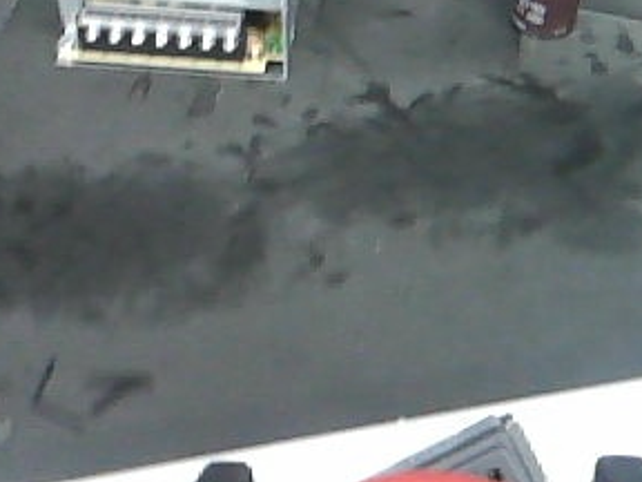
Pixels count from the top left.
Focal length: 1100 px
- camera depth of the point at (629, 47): 498 millimetres
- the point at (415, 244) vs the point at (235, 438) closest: the point at (235, 438)
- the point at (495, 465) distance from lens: 254 millimetres
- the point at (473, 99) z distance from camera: 469 millimetres
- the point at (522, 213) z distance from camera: 420 millimetres
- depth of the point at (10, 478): 337 millimetres
